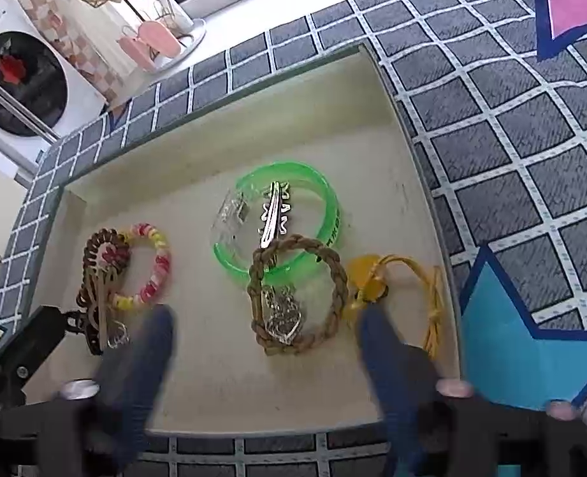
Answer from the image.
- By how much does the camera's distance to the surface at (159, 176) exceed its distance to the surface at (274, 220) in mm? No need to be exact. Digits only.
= 78
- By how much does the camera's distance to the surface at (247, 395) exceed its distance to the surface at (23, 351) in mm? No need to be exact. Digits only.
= 50
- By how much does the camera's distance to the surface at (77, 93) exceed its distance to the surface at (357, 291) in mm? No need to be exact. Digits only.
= 1361
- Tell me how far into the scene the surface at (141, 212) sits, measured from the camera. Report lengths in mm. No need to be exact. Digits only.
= 290
